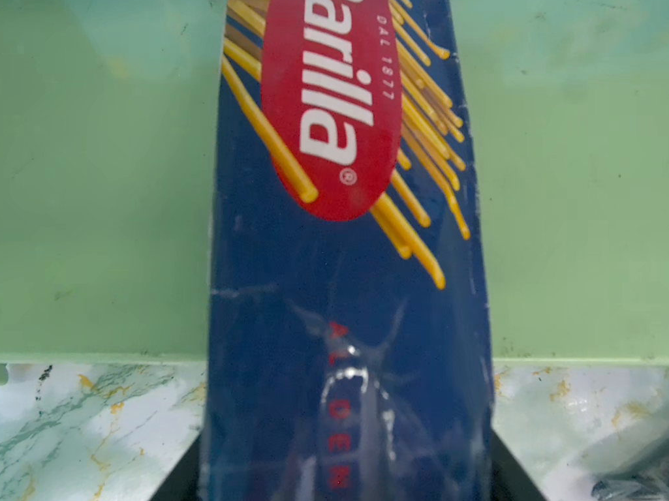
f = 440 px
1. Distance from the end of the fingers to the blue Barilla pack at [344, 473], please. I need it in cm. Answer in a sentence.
Measured from the fingertips, the blue Barilla pack is 3.0 cm away.
